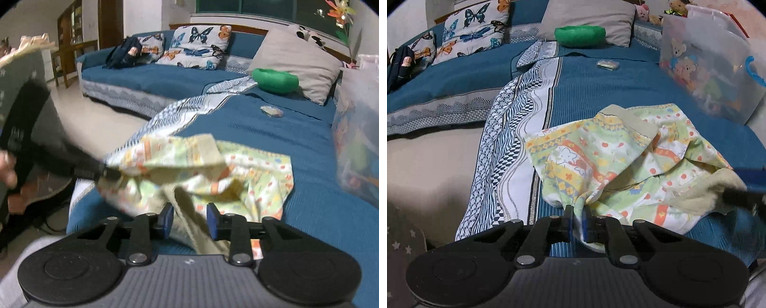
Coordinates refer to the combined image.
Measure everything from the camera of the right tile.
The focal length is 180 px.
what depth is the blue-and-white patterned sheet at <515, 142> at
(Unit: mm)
280 mm
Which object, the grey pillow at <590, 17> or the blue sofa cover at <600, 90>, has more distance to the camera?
the grey pillow
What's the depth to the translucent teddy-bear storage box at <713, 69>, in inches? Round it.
12 in
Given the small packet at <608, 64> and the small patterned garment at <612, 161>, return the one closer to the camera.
the small patterned garment
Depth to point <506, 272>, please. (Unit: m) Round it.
0.05 m
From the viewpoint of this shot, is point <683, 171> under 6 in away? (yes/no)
no
